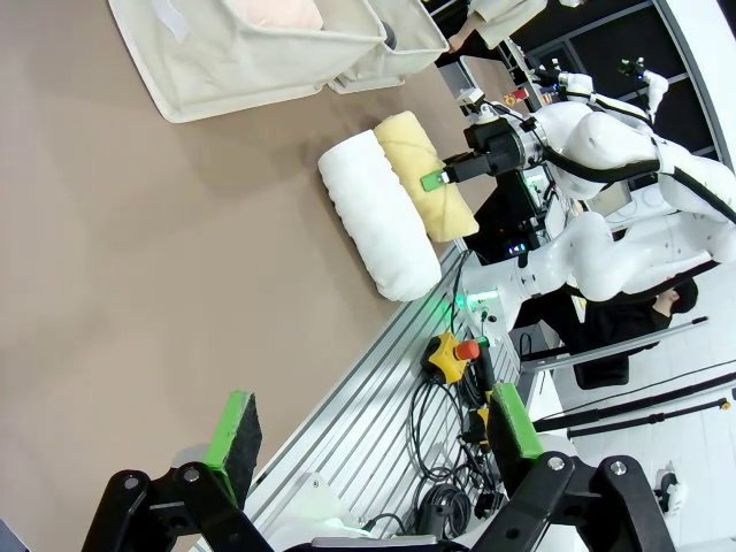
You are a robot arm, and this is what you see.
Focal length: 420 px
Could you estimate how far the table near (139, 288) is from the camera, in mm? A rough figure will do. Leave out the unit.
297
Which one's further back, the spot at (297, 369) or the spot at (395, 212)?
spot at (395, 212)
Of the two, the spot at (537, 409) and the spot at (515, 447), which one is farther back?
spot at (537, 409)
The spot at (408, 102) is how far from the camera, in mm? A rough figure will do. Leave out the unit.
792
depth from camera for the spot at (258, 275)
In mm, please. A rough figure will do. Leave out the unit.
396
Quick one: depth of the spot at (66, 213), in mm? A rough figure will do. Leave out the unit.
260
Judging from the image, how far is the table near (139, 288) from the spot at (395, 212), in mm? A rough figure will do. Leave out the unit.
297
